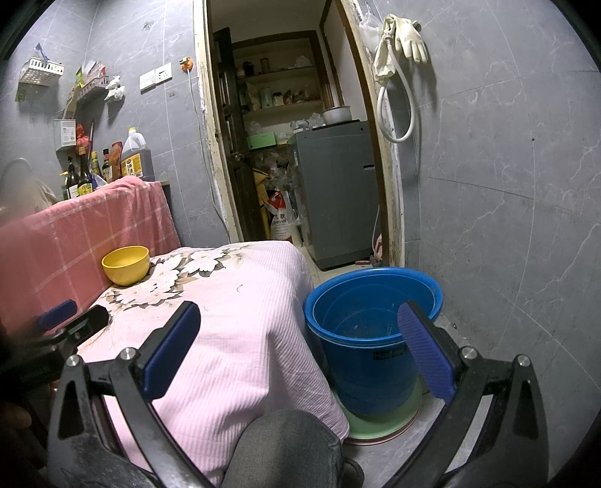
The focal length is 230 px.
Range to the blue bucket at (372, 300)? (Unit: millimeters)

543 mm

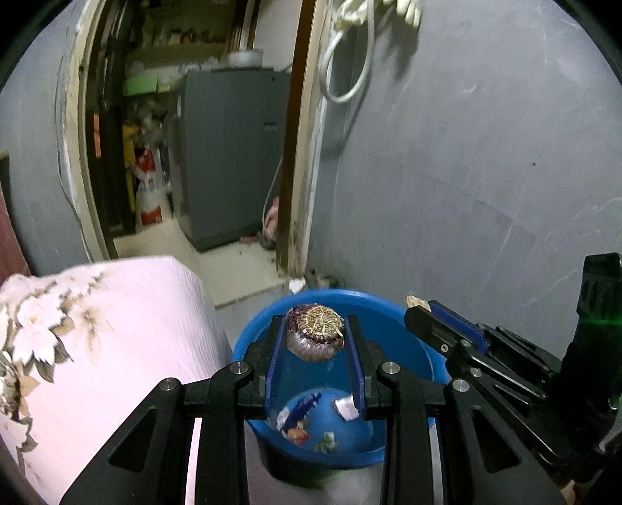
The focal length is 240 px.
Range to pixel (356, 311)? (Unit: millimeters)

376 mm

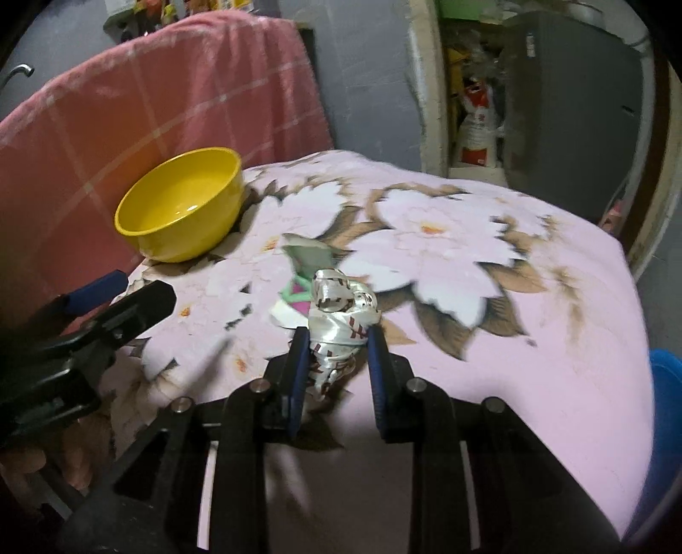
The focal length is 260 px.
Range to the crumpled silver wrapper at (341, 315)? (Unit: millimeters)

115 mm

